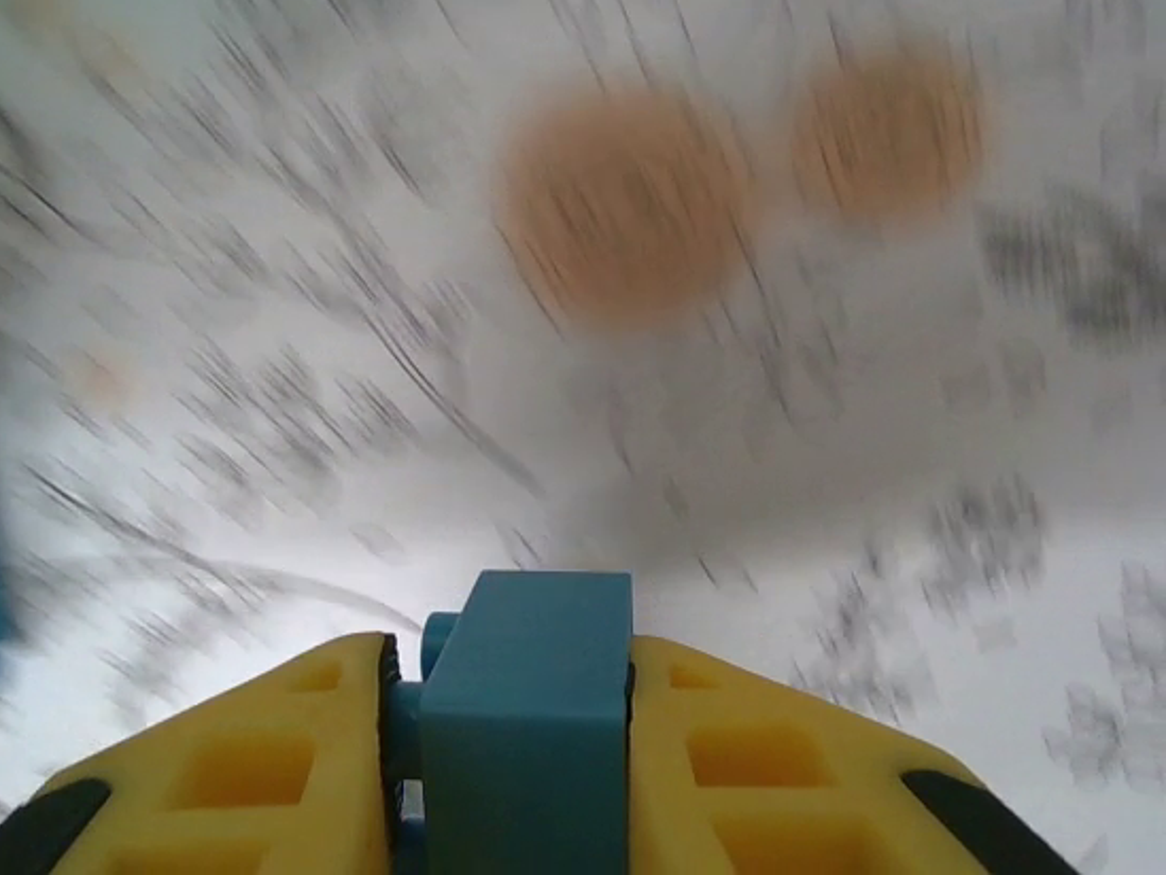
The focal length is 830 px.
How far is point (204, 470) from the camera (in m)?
0.145
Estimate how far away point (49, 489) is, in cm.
14.9
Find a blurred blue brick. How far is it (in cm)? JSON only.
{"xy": [527, 708], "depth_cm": 7.0}
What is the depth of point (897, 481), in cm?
13.0
